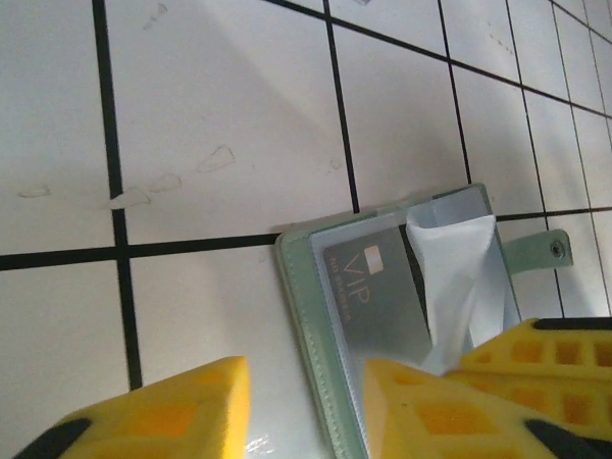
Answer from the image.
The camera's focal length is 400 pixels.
If I'm looking through this camera, how far away is the grey-green card holder near 303,290? Report lengths in cm. Just the number.
14.8
What distance separates the grey credit card near 372,290 from the camera? Report lengths in cm. Just the number.
16.4
Is pixel 414,385 farther from the camera than pixel 23,259? True or false?
false
State how much farther from the camera pixel 517,284 is than pixel 286,257. Report lengths in cm. Just the number.
11.3
Is pixel 371,369 nearer the camera than pixel 267,54 is? True or false?
true
